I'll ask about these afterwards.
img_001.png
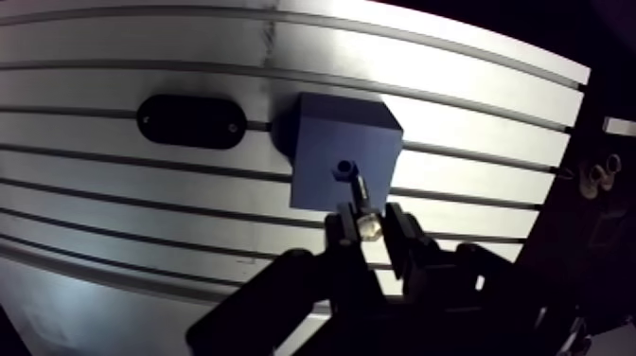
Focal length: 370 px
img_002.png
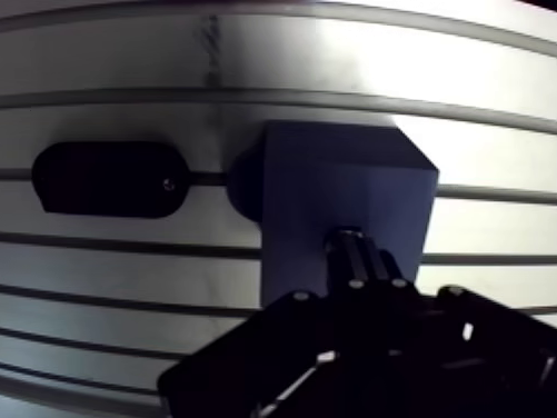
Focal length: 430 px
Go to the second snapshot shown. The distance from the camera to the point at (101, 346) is 13 inches.
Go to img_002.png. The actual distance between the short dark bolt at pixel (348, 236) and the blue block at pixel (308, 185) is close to 1 inch.
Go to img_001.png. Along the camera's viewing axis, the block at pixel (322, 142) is 10 inches out.
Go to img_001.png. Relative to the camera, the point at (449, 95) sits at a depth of 12 inches.
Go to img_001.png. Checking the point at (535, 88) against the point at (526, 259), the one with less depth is the point at (535, 88).
